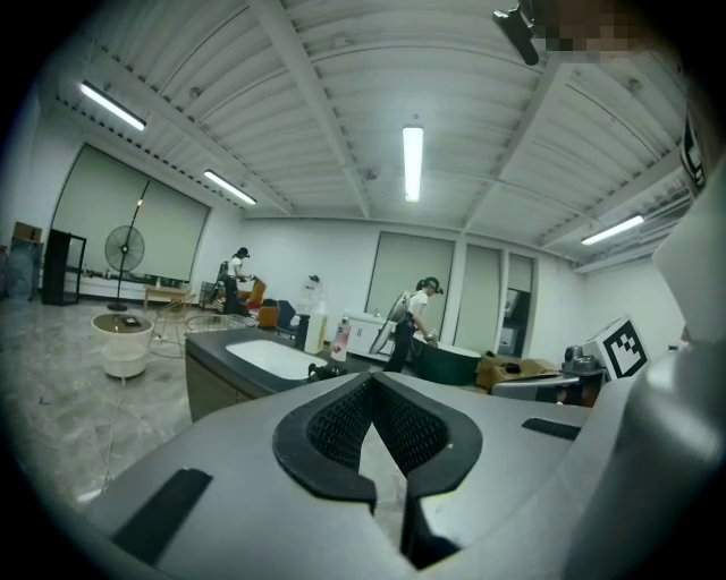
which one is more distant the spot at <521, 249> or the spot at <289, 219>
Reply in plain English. The spot at <289, 219> is farther.
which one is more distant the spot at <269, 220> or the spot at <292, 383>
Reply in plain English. The spot at <269, 220> is farther.
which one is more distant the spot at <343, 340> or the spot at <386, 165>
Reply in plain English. The spot at <386, 165> is farther.
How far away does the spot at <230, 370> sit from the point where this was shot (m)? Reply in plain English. The camera is 0.46 m from the spot at <230, 370>.
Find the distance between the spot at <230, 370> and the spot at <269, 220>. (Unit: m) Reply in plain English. Just about 4.66 m.
